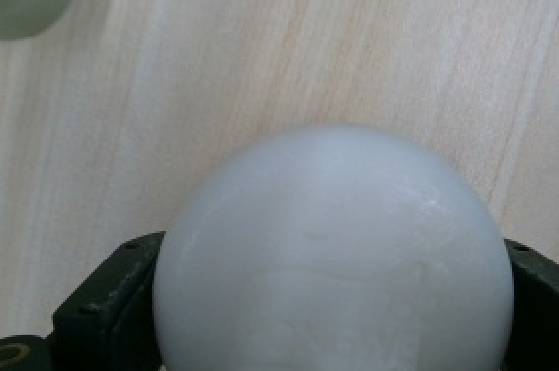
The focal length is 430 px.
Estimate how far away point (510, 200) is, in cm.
11.9
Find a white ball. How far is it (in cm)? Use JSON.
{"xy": [332, 279], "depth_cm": 6.9}
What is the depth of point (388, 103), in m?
0.115
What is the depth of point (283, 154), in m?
0.073
